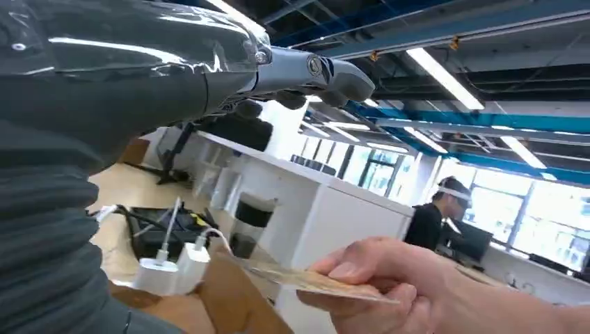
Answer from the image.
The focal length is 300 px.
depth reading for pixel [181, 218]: 644 mm
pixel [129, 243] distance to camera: 556 mm
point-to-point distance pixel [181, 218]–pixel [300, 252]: 341 mm
